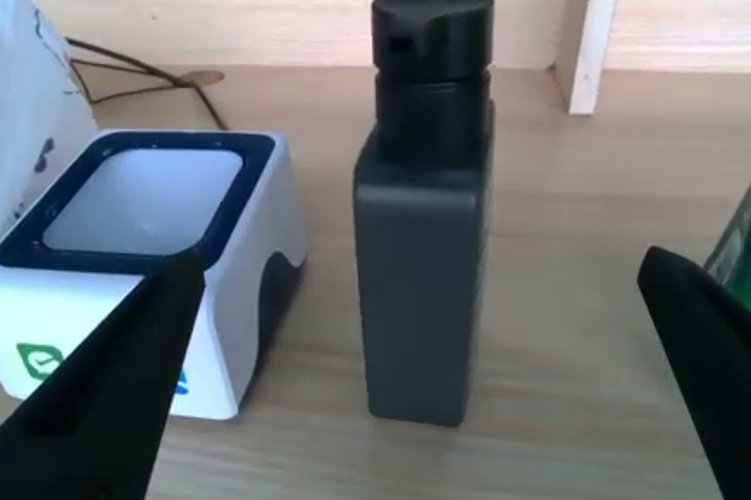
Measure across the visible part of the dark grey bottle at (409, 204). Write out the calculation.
True size ≈ 3.4 cm
Endpoints: (353, 200), (485, 210)
Size in the image = √((485 - 353)² + (210 - 200)²) = 132 px
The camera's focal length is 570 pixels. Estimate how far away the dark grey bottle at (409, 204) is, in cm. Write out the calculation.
Distance = focal length · true size / size in the image = 570 · 3.4 / 132 = 14.7 cm
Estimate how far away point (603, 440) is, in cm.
20.1
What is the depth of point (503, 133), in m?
0.39
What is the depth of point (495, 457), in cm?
19.9
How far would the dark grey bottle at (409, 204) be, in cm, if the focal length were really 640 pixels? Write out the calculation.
Distance = focal length · true size / size in the image = 640 · 3.4 / 132 = 16.5 cm
